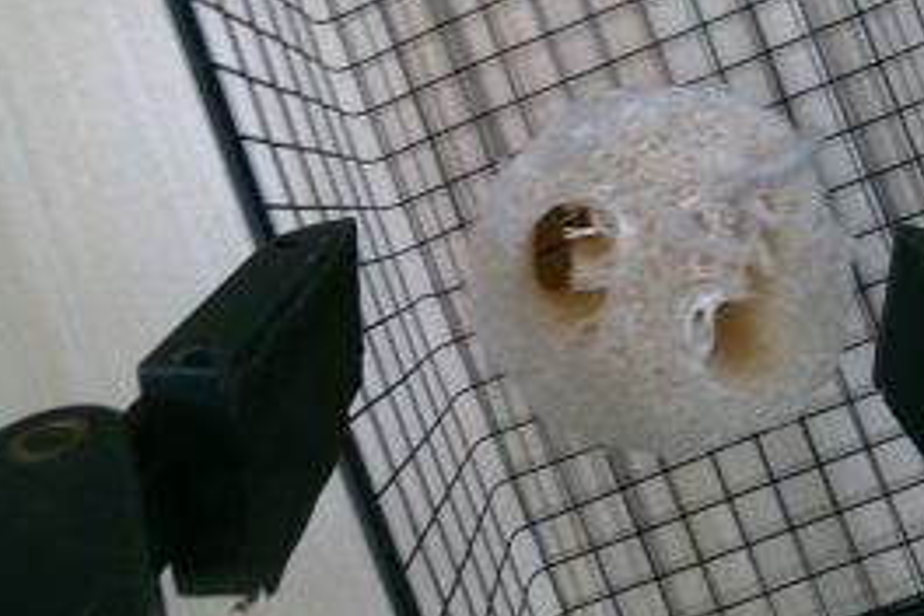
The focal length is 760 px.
Prompt: width of the loofah at pixel (663,267)? Tell me briefly.
Response: Approximately 5.9 cm.

